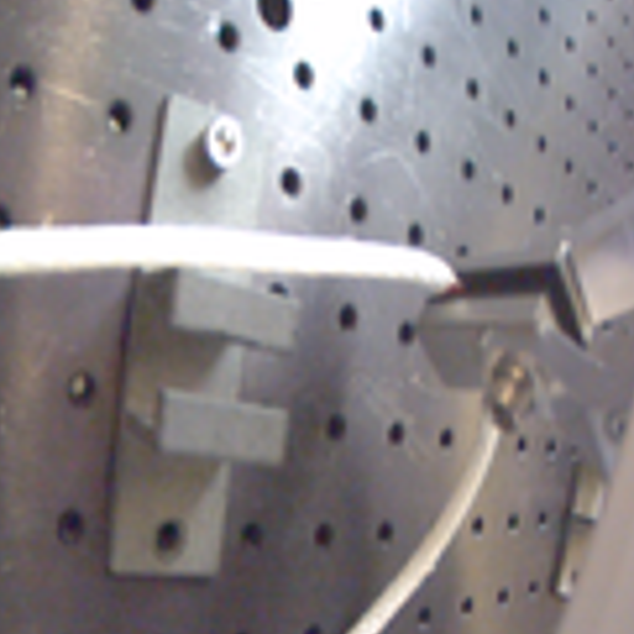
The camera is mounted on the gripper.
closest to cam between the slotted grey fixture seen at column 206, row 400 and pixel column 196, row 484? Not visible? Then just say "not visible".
The slotted grey fixture seen at column 206, row 400 is closer.
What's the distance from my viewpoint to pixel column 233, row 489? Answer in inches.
Approximately 5.6 inches.
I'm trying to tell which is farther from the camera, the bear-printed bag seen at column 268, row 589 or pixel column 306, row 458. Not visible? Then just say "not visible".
not visible
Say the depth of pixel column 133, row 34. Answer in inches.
Close to 4.8 inches.
